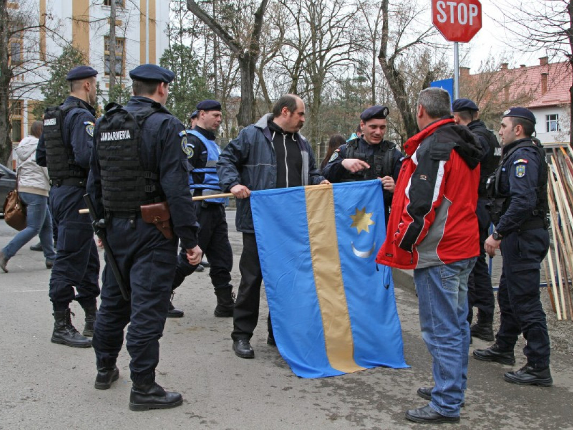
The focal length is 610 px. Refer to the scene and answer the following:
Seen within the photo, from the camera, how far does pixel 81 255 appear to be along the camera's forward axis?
4762 mm

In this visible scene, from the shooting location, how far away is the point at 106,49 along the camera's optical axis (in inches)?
1628

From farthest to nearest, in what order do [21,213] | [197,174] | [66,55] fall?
[66,55] > [21,213] > [197,174]

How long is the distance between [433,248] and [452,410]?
3.04 ft

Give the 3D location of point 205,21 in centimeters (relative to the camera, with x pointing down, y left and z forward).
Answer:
(-610, 254, 1925)

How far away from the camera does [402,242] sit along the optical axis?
3.49 meters

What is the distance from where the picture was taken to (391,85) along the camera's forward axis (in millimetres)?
20130

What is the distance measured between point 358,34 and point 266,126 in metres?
26.6

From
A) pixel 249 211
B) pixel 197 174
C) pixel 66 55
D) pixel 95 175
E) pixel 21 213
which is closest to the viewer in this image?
pixel 95 175

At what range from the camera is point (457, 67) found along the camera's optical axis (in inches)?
255

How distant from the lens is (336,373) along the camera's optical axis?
425cm

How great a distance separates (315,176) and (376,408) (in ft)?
6.52

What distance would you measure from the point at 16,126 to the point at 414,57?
27289 millimetres

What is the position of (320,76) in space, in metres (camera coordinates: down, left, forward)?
(-7.10, -1.76, 31.45)

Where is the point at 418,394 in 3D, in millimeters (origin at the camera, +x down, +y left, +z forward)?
(1146, -842, 3919)

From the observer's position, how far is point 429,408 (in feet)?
11.6

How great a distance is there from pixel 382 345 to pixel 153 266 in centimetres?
184

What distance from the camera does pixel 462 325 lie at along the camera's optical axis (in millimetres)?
3803

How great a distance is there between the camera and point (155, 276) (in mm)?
3562

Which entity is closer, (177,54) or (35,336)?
(35,336)

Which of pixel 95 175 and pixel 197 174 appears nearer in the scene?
pixel 95 175

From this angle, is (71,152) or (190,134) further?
(190,134)

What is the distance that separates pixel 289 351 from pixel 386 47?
18815 mm
